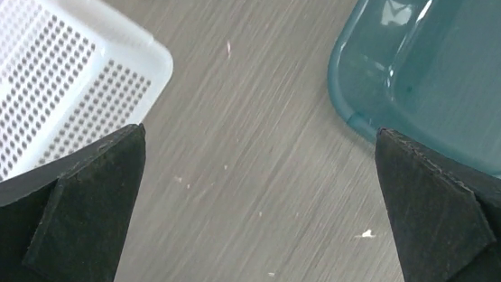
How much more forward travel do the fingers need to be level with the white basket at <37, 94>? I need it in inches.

about 8.6 inches

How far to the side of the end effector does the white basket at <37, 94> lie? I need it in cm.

left: 27.9 centimeters

